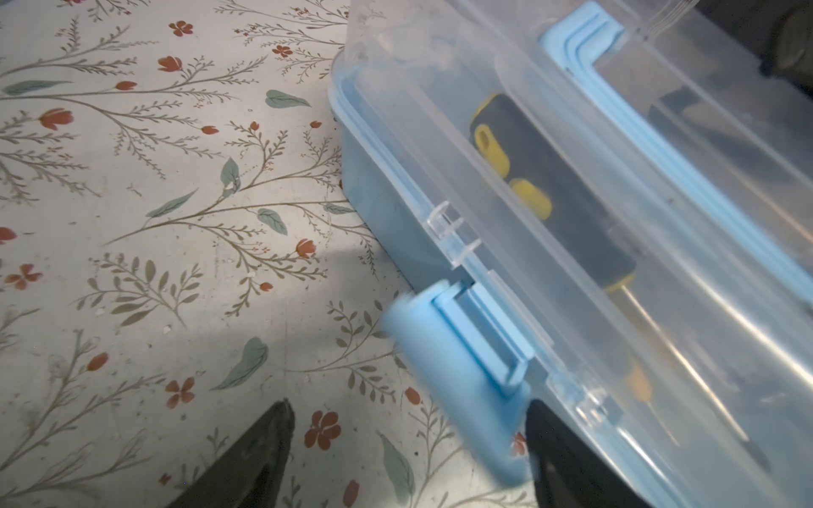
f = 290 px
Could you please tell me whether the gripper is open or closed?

It is open.

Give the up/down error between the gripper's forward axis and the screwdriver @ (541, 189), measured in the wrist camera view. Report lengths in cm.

up 6

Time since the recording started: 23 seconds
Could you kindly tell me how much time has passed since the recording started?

23 seconds have passed since the recording started.

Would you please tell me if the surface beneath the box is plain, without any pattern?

No, it has a pattern of flowers, leaves and stems.

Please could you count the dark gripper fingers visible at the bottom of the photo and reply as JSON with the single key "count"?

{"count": 2}

